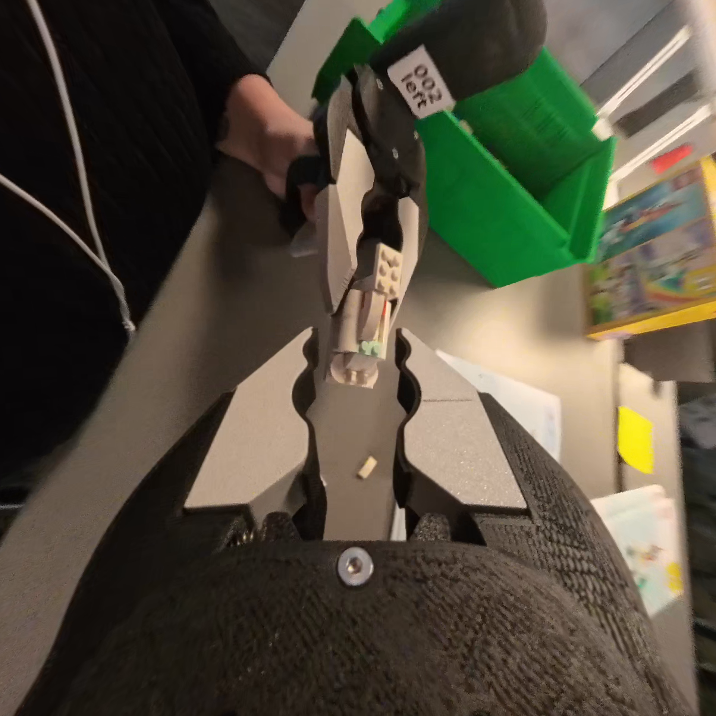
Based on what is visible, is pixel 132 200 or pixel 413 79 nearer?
pixel 132 200

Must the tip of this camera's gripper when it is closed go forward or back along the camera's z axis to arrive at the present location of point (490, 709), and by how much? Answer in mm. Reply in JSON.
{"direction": "back", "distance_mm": 116}

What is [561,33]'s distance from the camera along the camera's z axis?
2002 millimetres

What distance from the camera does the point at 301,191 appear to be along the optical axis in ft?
0.596

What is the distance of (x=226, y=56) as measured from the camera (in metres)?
0.216

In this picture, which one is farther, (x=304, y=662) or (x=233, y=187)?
(x=233, y=187)

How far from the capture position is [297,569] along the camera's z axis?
0.050 m

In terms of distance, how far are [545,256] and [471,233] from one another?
7.6 centimetres

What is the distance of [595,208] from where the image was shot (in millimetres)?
320

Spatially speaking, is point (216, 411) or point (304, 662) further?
point (216, 411)

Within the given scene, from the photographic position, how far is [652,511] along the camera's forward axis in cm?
41.4

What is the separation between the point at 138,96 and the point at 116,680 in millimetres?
215

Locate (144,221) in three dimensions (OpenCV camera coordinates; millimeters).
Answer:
(-119, -76, 167)

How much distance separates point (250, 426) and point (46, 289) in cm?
12.2

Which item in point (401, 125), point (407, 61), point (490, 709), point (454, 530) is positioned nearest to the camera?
point (490, 709)

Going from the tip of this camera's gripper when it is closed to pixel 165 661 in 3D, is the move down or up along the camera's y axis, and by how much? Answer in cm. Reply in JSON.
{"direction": "down", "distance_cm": 5.5}

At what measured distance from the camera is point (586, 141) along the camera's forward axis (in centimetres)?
36.8

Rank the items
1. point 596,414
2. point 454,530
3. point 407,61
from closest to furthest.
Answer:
point 454,530
point 407,61
point 596,414

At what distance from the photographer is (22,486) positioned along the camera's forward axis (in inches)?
6.98

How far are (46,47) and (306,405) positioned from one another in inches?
6.11

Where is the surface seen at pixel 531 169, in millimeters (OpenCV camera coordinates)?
(239, -259, 414)

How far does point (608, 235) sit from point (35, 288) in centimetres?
61.0

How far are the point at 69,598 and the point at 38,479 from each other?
69 mm

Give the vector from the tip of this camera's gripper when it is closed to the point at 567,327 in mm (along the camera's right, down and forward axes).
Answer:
(296, -29, 271)

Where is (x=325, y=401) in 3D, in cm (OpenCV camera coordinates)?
(-2.7, 3.7, 25.5)

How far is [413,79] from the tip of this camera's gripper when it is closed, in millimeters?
165

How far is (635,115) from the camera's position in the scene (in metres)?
1.293
